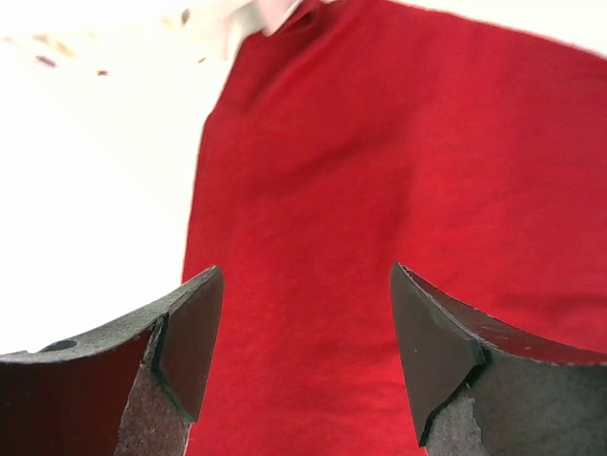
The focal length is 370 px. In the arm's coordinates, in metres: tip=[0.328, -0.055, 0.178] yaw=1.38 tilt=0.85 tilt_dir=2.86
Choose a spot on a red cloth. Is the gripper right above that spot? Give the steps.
Red cloth: at (380, 133)
Going straight down, the gripper lands at: (286, 244)
Offset right in the picture ~ 0.082 m
Offset up in the picture ~ 0.094 m
Picture right, in the arm's axes = (cos(yaw), sin(yaw)) = (cos(1.38), sin(1.38)) = (0.190, 0.982)
Picture up, in the arm's axes = (-sin(yaw), cos(yaw)) = (-0.982, 0.190)
Move = offset right * picture right + offset up * picture up = 0.082 * (0.190, 0.982) + 0.094 * (-0.982, 0.190) = (-0.077, 0.098) m
Goal = tip + move = (0.328, -0.055) + (-0.077, 0.098) = (0.251, 0.043) m
Distance to move = sqrt((-0.077)**2 + 0.098**2) = 0.125 m
Lined up (within 0.02 m)? 0.125 >= 0.02, so no
